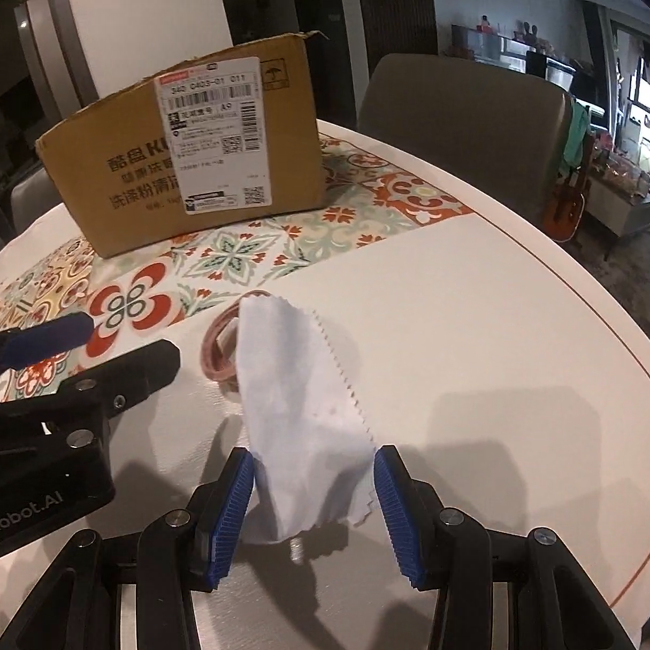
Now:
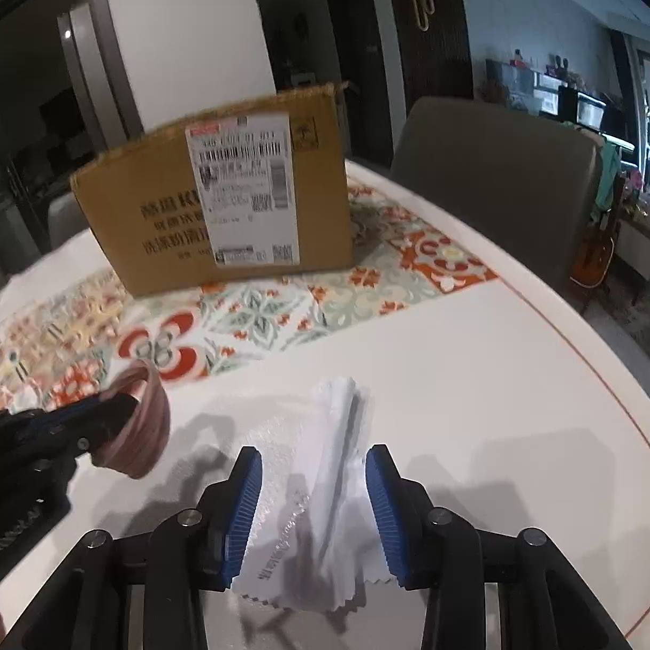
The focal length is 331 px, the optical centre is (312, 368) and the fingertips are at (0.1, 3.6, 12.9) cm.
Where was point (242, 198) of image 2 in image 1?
[212, 142]
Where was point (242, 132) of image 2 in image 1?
[212, 76]
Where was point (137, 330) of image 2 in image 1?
[108, 287]
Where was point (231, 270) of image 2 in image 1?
[202, 217]
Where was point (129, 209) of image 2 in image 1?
[96, 164]
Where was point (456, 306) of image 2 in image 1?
[435, 237]
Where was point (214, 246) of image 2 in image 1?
[184, 193]
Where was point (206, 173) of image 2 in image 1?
[175, 119]
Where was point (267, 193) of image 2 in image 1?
[238, 134]
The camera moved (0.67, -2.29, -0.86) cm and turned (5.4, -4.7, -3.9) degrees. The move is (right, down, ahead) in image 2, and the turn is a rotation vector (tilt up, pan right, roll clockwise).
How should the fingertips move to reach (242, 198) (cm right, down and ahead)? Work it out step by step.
Same point in image 1: (212, 142)
Lens distortion: too large to triangulate
Estimated depth ≈ 21.6 cm
Right of the camera ≈ -5.1 cm
Down from the camera ≈ -12.5 cm
Offset = (right, down, depth) - fingertips = (-5.1, -12.5, 21.6) - (0.1, 3.6, 12.9) = (-5.2, -16.1, 8.7) cm
Between the fingers? no
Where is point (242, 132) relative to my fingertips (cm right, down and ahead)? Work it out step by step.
Same point in image 1: (212, 76)
Lens distortion: too large to triangulate
Estimated depth ≈ 17.5 cm
Right of the camera ≈ -4.7 cm
Down from the camera ≈ -15.7 cm
Offset = (right, down, depth) - fingertips = (-4.7, -15.7, 17.5) - (0.1, 3.6, 12.9) = (-4.8, -19.3, 4.6) cm
Between the fingers? no
